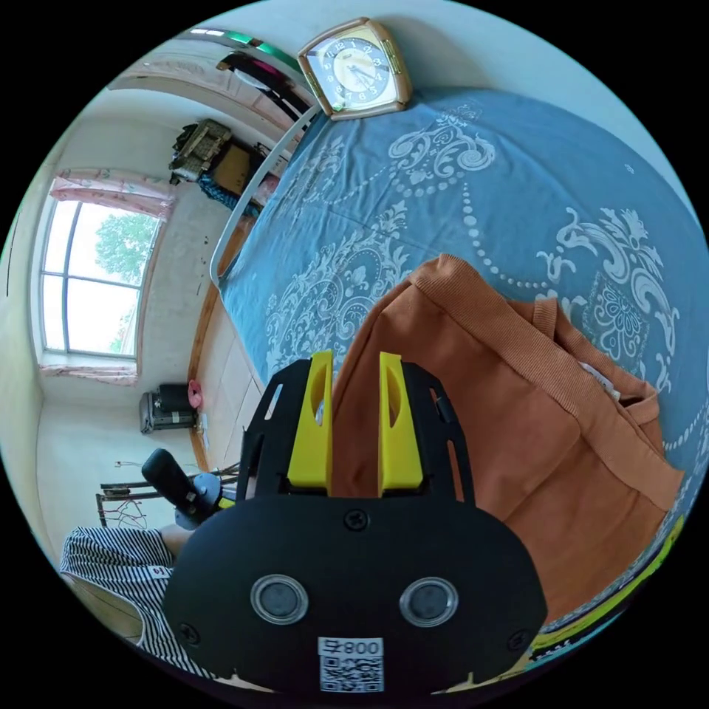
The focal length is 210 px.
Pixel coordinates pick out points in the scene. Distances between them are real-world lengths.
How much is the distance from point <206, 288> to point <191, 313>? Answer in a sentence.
The real-world distance between point <206, 288> and point <191, 313> is approximately 54.2 cm.
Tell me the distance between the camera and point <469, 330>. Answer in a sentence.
From where the picture was taken, point <469, 330> is about 26.4 cm away.
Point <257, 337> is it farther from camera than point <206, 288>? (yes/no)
No.
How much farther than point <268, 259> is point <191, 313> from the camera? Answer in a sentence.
The distance from the camera to point <191, 313> exceeds that to point <268, 259> by 226.8 cm.
